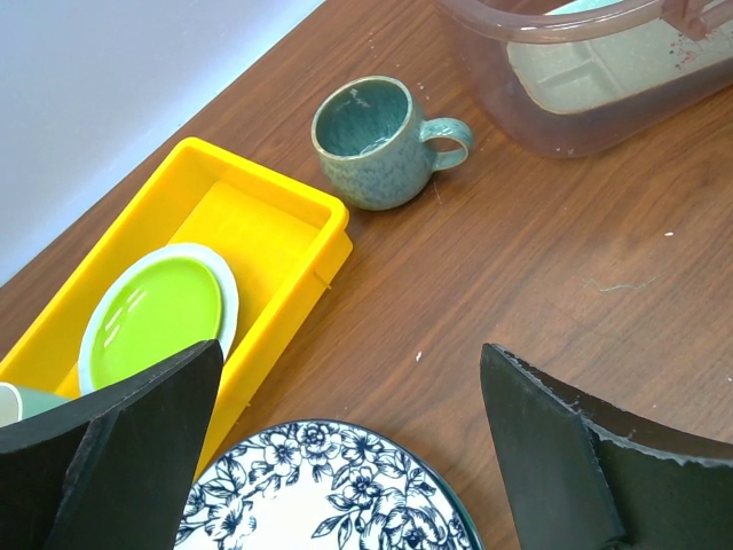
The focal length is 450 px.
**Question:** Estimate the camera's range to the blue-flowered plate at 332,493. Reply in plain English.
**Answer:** From where the picture was taken, the blue-flowered plate at 332,493 is about 30.0 centimetres away.

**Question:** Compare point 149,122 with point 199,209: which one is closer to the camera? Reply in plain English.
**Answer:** In the comparison between point 149,122 and point 199,209, the closer to the camera is point 199,209.

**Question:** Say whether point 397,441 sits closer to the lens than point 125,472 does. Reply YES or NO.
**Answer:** NO.

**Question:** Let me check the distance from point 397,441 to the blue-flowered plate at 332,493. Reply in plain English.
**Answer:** Straight-line distance, point 397,441 to the blue-flowered plate at 332,493: 6.4 centimetres.

